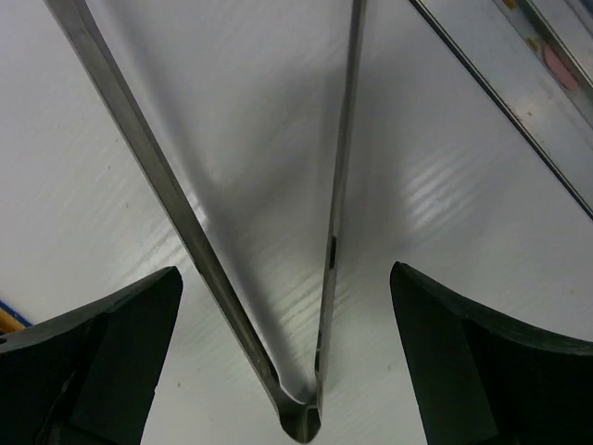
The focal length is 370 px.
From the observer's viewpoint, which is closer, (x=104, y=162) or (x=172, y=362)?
(x=104, y=162)

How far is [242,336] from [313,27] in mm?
142

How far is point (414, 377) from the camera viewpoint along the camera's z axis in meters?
0.12

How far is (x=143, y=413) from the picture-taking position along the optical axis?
0.366 ft

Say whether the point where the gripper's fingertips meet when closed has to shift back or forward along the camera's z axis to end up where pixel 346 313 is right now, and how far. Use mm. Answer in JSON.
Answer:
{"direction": "forward", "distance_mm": 30}

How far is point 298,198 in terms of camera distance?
16.3 cm

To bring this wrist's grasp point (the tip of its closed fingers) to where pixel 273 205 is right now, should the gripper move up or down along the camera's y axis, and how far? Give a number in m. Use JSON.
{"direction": "up", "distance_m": 0.028}

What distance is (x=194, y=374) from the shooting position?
0.639 ft

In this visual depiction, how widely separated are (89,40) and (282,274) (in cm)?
12.8

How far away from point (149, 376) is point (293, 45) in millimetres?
131

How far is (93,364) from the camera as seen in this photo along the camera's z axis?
85mm

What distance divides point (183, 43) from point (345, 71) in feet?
0.22

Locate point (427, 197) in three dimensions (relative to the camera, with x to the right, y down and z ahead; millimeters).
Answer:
(56, -12, 159)

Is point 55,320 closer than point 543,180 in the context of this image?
Yes

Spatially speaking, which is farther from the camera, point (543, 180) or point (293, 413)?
point (293, 413)

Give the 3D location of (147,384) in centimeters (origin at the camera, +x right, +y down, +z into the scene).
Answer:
(-4.7, 5.0, 11.4)

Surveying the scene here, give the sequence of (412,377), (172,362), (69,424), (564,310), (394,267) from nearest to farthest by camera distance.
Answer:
1. (69,424)
2. (412,377)
3. (394,267)
4. (564,310)
5. (172,362)

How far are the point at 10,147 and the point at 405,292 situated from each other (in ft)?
0.59

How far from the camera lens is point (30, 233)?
0.17 m

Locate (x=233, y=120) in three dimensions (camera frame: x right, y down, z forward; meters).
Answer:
(-0.027, -0.044, 0.154)

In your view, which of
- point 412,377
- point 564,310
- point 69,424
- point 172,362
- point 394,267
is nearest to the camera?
point 69,424

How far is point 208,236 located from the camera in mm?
170

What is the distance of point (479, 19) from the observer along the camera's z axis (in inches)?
5.42

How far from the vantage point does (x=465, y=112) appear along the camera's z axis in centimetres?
14.8

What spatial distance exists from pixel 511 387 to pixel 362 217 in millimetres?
104

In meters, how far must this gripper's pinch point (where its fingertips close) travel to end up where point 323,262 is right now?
0.03

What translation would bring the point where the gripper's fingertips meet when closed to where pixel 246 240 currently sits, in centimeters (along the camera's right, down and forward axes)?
(-1.9, -1.2, 2.1)
